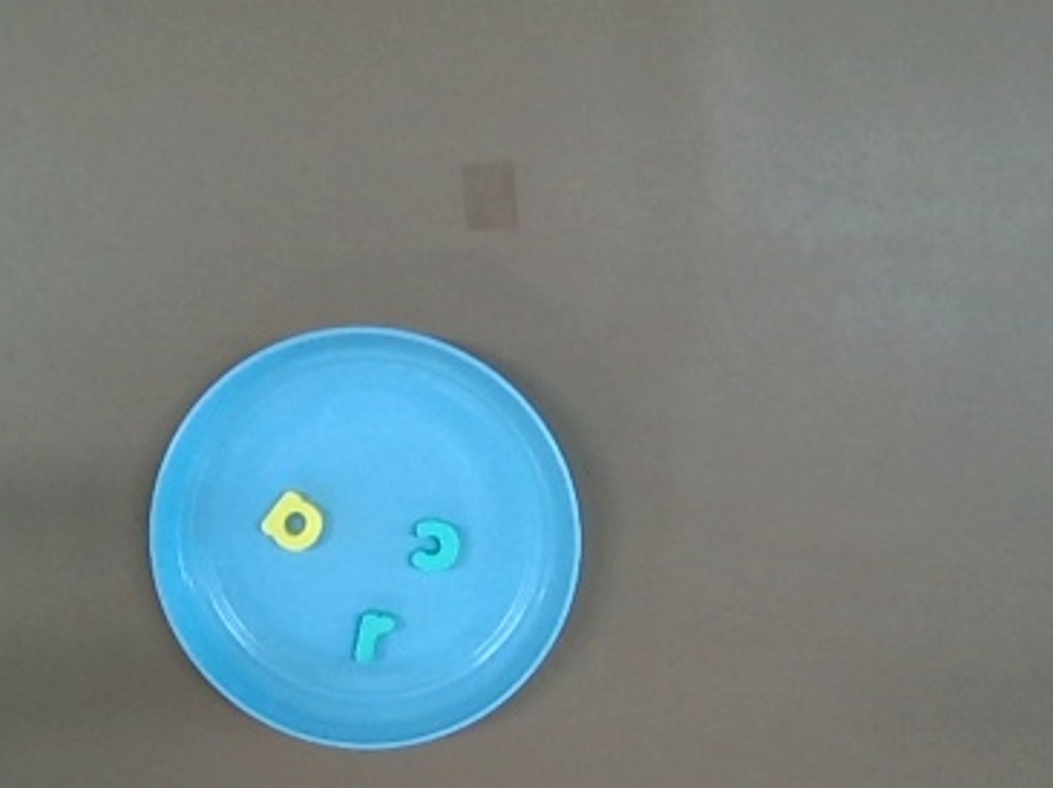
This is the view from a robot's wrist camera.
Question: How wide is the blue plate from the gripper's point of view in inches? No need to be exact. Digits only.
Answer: 8

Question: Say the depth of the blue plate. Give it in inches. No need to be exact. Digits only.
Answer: 21

